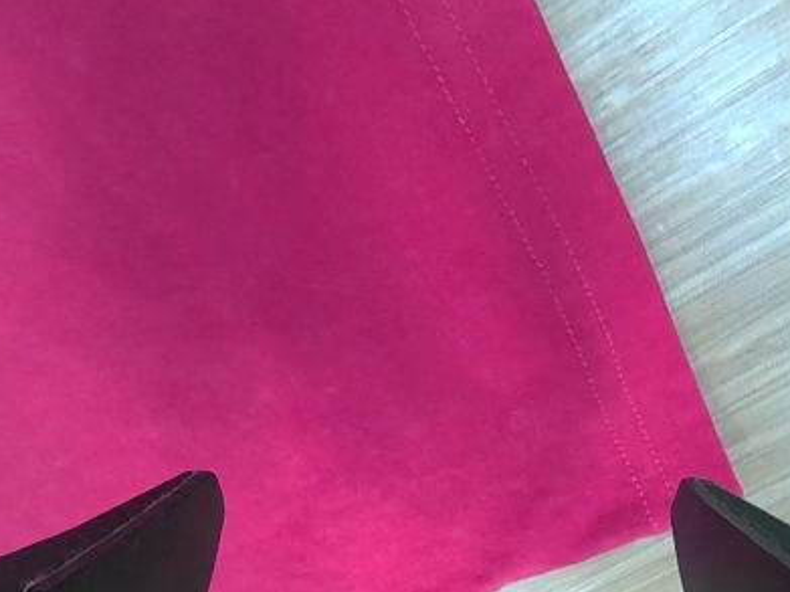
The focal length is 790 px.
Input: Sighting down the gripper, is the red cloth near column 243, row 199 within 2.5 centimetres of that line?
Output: No.
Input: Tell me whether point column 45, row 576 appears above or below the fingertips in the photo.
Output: Below.
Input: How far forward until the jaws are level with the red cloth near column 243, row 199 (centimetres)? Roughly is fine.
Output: 5 centimetres.
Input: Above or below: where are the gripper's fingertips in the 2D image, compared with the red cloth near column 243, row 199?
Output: Below.
